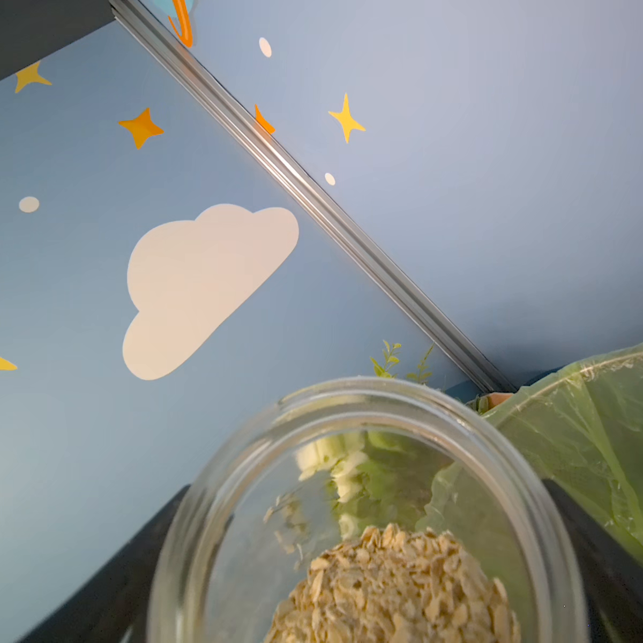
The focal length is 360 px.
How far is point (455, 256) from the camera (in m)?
0.495
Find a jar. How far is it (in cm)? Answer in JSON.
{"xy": [257, 521], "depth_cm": 8.1}
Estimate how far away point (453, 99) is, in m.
0.347
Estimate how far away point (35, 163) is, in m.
0.483
